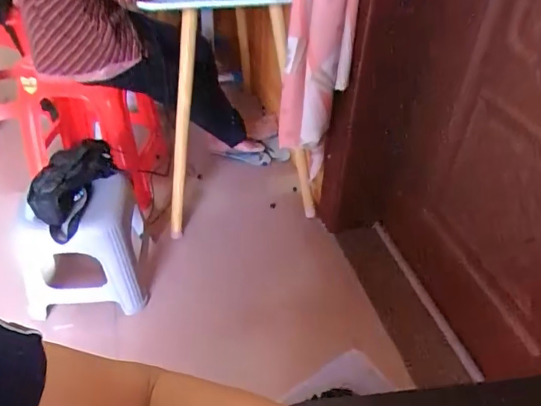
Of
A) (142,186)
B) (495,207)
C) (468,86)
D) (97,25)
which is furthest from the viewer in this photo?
(142,186)

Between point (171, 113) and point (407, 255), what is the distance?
2.967 ft

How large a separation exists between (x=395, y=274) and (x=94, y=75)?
1110 millimetres

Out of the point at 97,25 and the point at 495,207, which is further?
the point at 495,207

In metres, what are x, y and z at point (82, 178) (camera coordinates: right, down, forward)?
(-0.456, -0.059, 1.151)

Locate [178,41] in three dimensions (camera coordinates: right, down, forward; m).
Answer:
(-0.229, -0.404, 1.186)

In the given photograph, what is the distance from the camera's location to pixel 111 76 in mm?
1261

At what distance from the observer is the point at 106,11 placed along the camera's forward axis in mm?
1185

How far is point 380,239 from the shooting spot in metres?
1.627

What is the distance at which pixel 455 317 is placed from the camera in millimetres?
1599

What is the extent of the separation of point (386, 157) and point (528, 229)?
1.427 ft

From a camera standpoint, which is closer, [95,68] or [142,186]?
[95,68]

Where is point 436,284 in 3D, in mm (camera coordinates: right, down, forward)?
(556, 273, 1588)

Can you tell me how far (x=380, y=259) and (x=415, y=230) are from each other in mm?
156

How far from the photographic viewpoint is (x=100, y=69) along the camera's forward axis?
1.300m

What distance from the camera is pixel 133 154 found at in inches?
59.39

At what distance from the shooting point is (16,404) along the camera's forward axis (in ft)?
0.837

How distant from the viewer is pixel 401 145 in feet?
4.473

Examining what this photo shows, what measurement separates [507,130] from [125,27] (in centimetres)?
100.2

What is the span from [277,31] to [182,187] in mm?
600

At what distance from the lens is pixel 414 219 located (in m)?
1.517

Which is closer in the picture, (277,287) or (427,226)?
(427,226)

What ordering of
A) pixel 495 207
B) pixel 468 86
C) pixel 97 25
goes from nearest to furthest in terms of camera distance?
pixel 468 86 → pixel 97 25 → pixel 495 207
